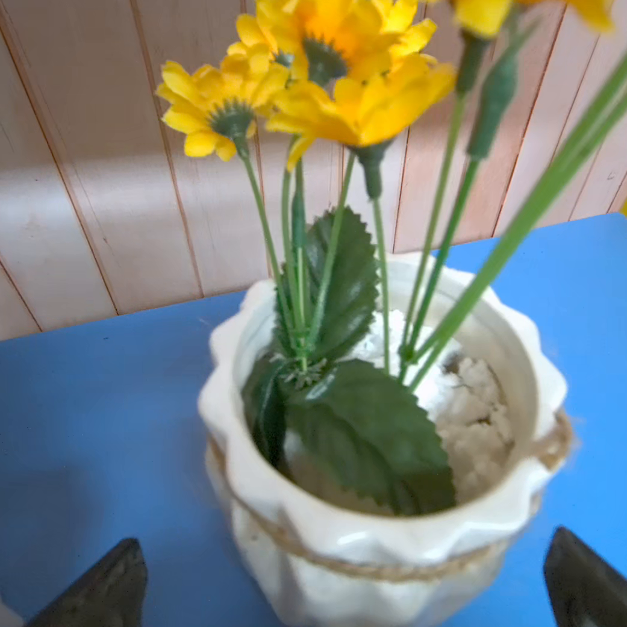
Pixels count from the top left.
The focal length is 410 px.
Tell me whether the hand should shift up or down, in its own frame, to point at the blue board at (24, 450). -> down
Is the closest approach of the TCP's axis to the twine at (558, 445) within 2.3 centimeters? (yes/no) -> no
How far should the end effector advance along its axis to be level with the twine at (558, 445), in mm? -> 8 millimeters
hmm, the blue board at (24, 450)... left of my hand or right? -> left
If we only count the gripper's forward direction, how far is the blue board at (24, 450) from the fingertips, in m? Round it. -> 0.05 meters
